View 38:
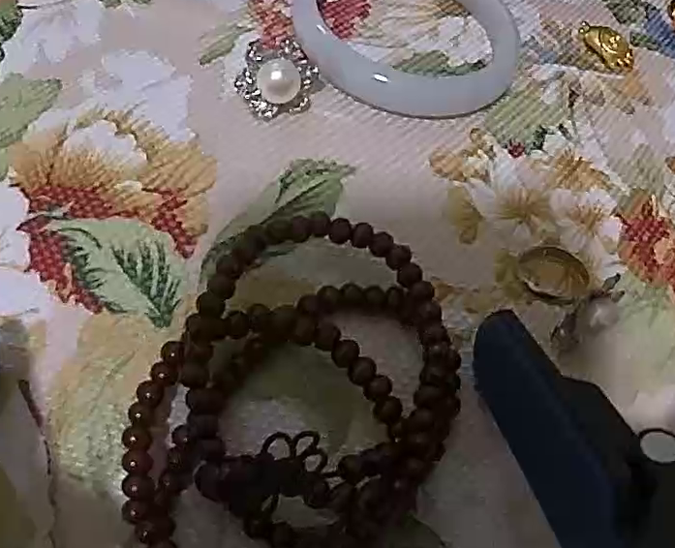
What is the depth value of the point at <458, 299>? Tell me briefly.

12.9 cm, roughly.

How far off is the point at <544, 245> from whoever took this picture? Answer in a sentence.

That's 13.9 cm.

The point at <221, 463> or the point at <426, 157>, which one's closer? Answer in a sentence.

Pretty sure it's the point at <221, 463>.

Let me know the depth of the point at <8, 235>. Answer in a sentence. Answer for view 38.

It's about 12.0 cm away.

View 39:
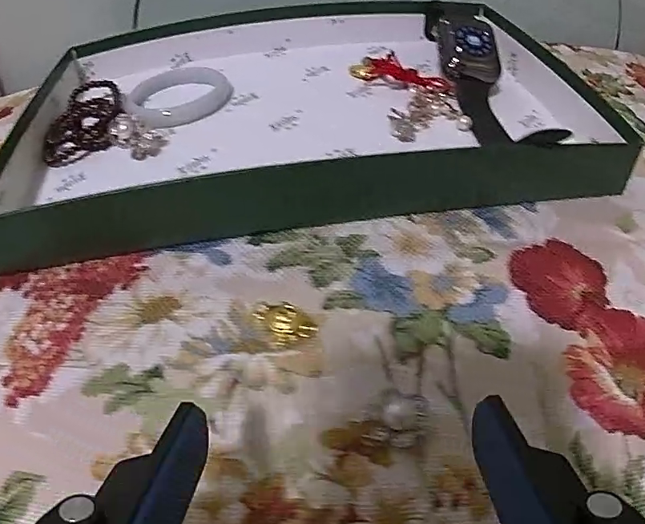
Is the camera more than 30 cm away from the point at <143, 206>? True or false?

False

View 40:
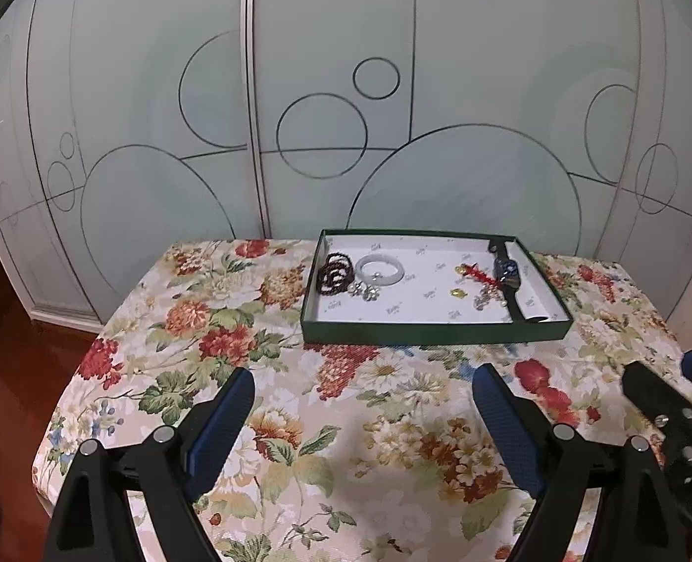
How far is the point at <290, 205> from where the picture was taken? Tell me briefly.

Depth: 52.8 cm.

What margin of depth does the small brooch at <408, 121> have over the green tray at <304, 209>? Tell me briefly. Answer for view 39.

Roughly 6.8 cm.

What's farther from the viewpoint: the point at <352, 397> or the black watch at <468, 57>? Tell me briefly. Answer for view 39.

Looks like the black watch at <468, 57>.

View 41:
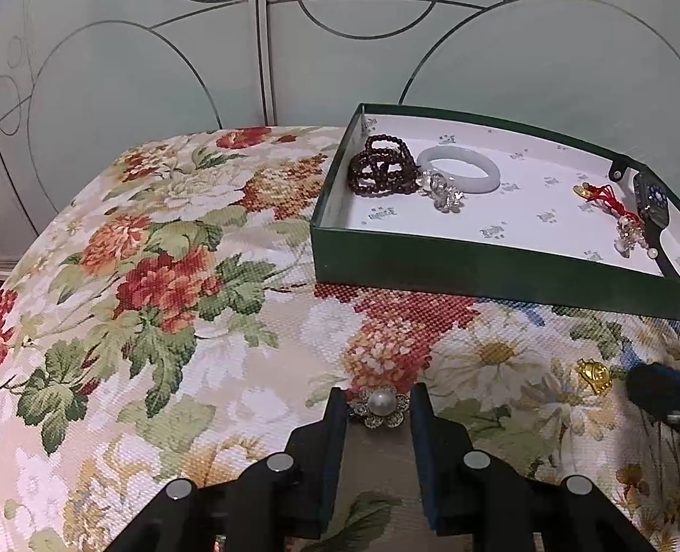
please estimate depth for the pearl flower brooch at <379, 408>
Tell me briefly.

Estimated at 12.0 cm.

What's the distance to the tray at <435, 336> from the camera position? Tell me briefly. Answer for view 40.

About 31.1 cm.

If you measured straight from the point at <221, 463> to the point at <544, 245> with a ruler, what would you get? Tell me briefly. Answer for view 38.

Best guess: 8.9 cm.

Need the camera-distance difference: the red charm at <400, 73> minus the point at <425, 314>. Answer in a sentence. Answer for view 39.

The gap is 11.1 cm.

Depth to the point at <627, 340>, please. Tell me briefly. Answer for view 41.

Estimated at 13.8 cm.

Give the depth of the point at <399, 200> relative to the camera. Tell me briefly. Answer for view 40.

Around 50.6 cm.

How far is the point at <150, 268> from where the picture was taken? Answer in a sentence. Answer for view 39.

It's roughly 20.1 cm from the lens.

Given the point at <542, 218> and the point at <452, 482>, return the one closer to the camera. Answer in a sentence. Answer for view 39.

The point at <452, 482> sits closer.

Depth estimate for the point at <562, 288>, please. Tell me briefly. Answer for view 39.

Depth: 18.8 cm.

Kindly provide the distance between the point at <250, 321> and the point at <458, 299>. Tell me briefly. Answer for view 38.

Best guess: 4.6 cm.

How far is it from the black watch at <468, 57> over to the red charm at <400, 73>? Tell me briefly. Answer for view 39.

Around 4.4 cm, point to point.

